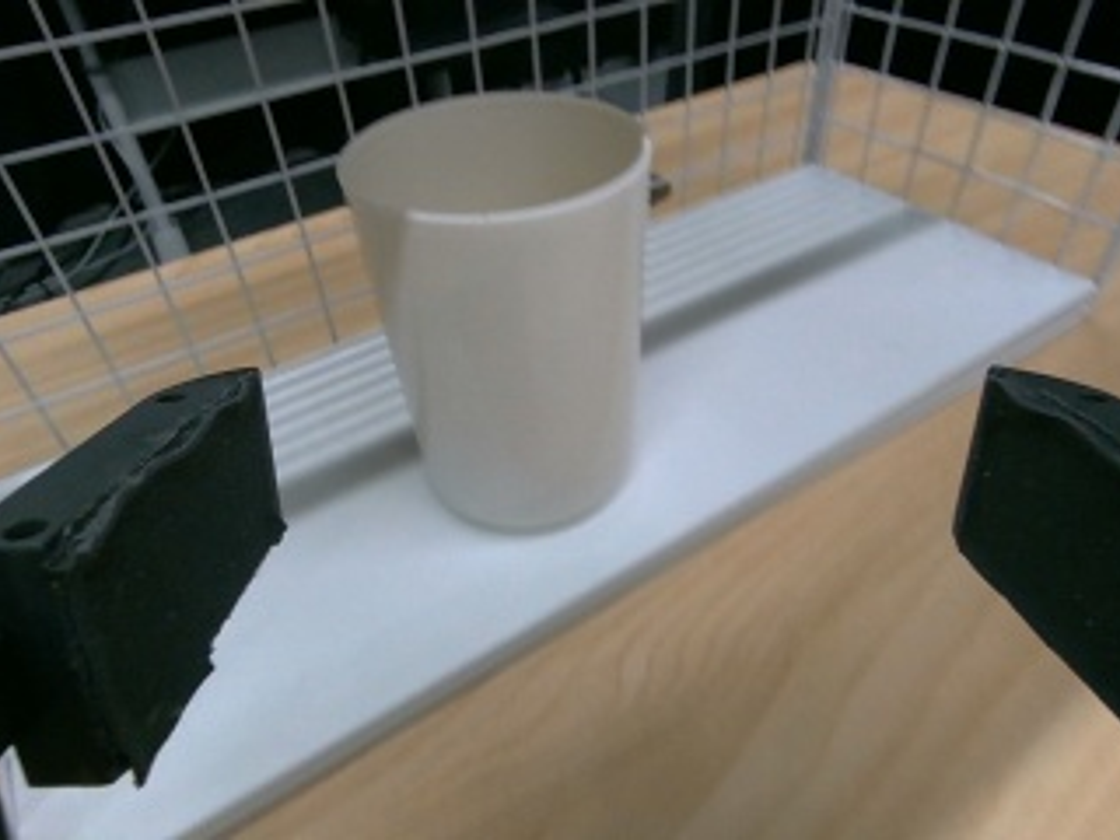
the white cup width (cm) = 6
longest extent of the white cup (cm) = 12
